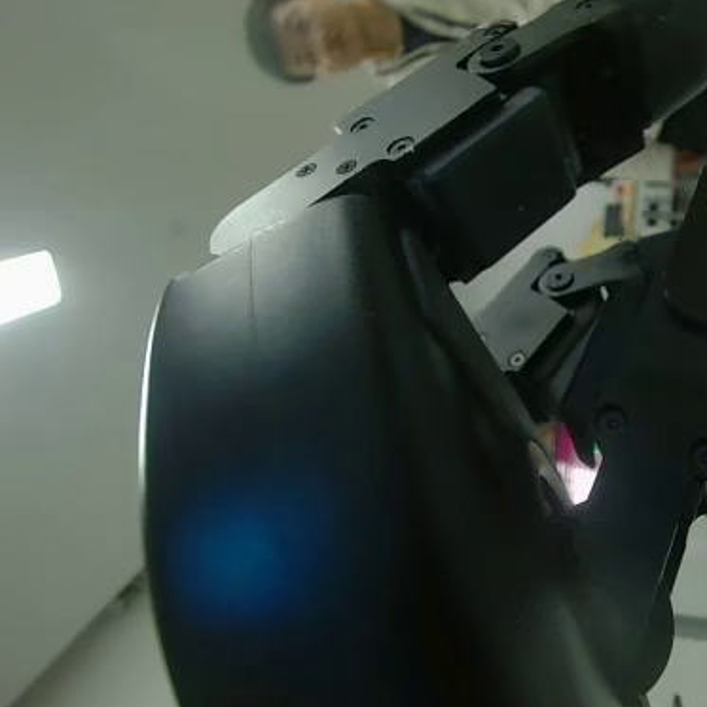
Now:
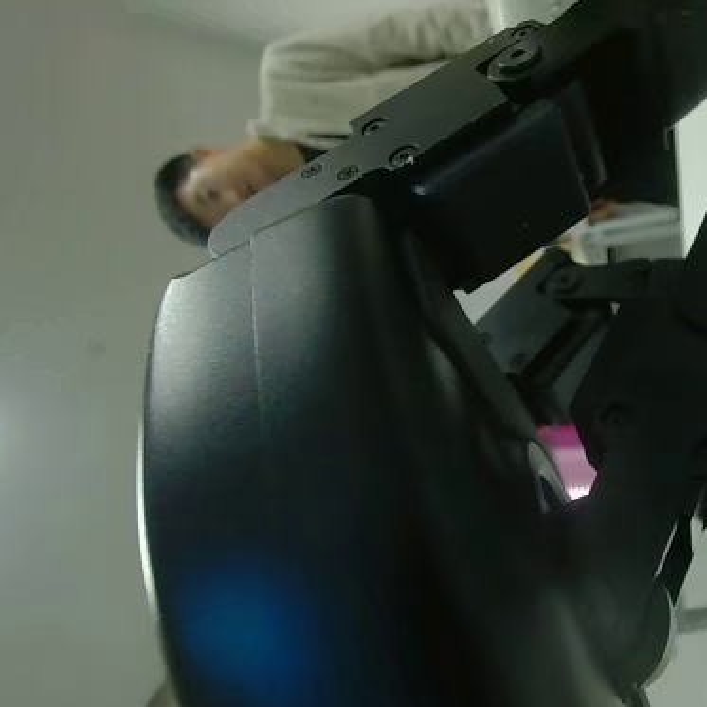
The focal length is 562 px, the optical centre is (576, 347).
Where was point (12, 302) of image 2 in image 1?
[108, 165]
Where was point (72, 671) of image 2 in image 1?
[82, 518]
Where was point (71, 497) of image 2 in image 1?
[120, 358]
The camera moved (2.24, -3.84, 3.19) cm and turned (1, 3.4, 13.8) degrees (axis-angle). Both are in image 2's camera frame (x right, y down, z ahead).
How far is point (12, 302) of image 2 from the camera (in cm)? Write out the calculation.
In image 1: (108, 165)
Lens distortion: too large to triangulate
Depth ≈ 223.5 cm
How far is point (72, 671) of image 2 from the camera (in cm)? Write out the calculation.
In image 1: (82, 518)
Lens distortion: too large to triangulate
Depth ≈ 233.7 cm
